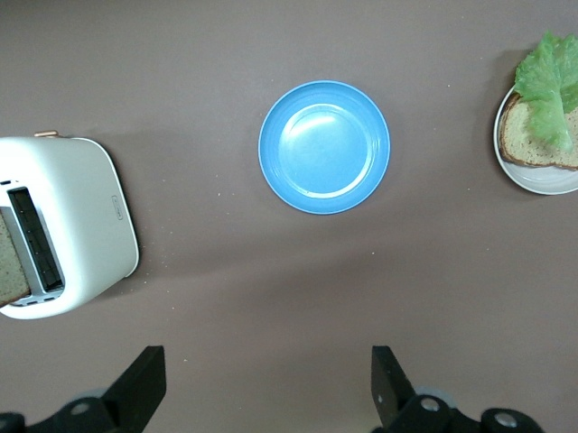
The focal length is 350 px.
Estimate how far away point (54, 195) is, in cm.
40.5
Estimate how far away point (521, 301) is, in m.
0.596
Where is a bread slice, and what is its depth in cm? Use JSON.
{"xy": [520, 149], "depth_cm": 52.5}
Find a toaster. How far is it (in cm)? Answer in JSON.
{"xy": [63, 203], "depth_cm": 41.2}
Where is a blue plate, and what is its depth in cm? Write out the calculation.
Pixel: (323, 139)
Edge pixels: (324, 81), (324, 213)
Span in the image = 213 − 81 = 132 px
Actual span ≈ 19.7 cm
Distance = focal length × actual span / span in the image = 350 × 19.7 / 132 = 52.2 cm
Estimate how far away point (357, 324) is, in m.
0.605
